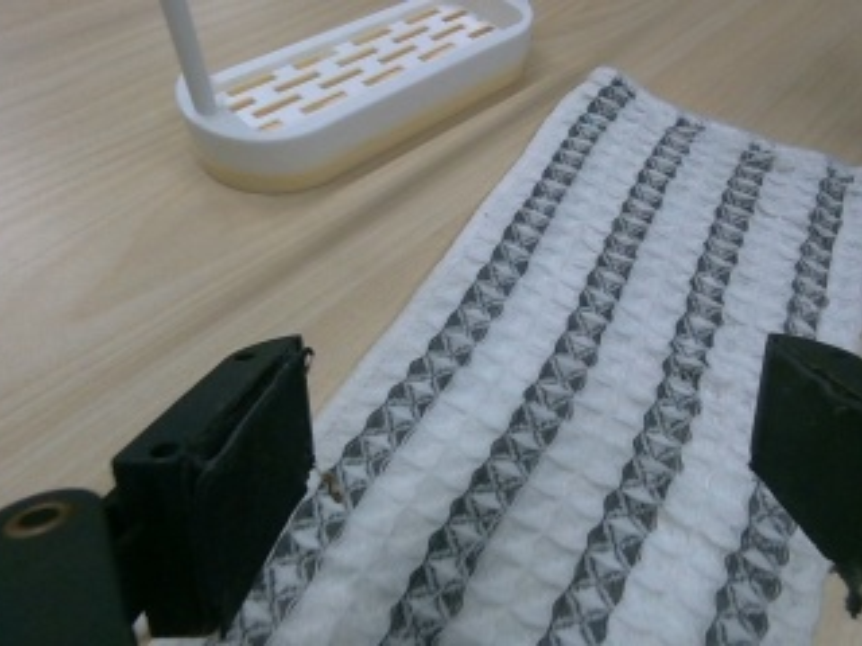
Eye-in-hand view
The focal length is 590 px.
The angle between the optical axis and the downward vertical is 36 degrees.
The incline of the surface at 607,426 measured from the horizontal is 1 degree.
